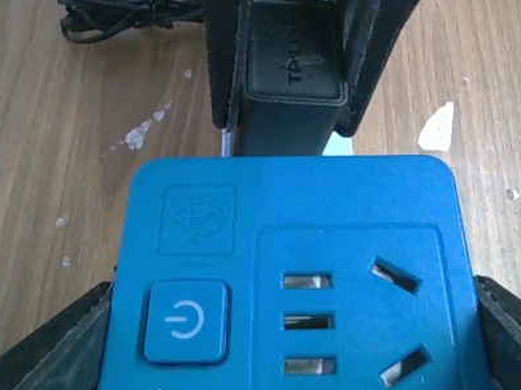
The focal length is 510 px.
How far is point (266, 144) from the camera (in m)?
0.134
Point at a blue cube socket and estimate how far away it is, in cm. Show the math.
Location: (296, 298)
Endpoints: (113, 295), (474, 295)
Span in pixels = 474 - 113 = 361 px
Physical span: about 5.7 cm
Distance = focal length * physical span / span in pixels = 510 * 5.7 / 361 = 8.1 cm
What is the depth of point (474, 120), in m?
0.223
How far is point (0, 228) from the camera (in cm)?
18.0
